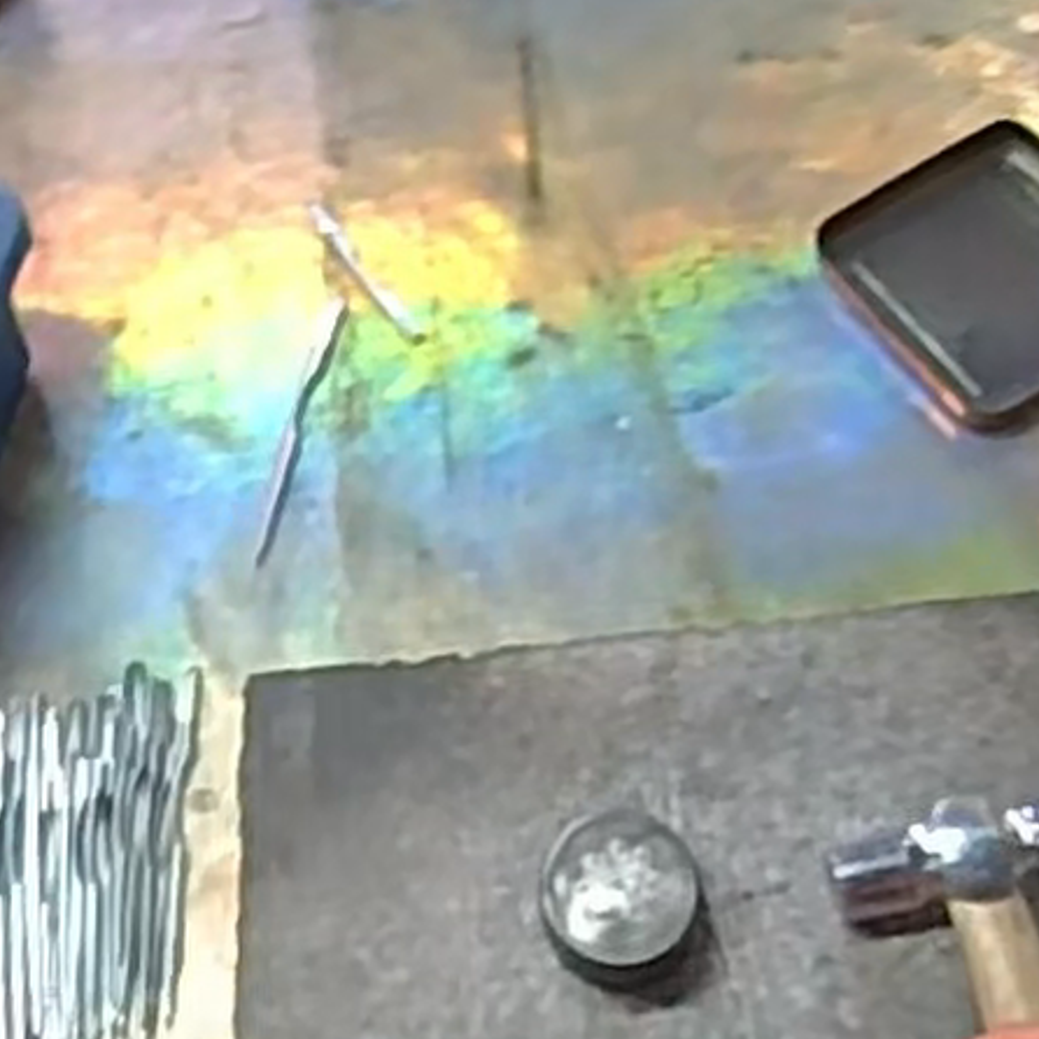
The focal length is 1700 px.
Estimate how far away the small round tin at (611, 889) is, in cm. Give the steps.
Endpoints: (621, 808), (621, 993)
Physical size: about 4.5 cm
Apparent size = 993 - 808 = 185 px
Distance = focal length * physical size / apparent size = 1700 * 4.5 / 185 = 41.4 cm
